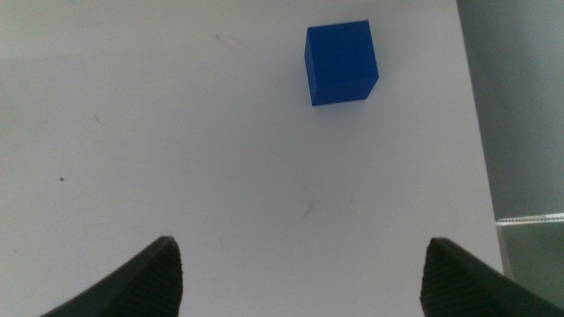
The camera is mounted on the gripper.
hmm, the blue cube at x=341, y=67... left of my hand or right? right
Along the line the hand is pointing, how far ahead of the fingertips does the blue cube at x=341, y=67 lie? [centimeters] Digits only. 21.9
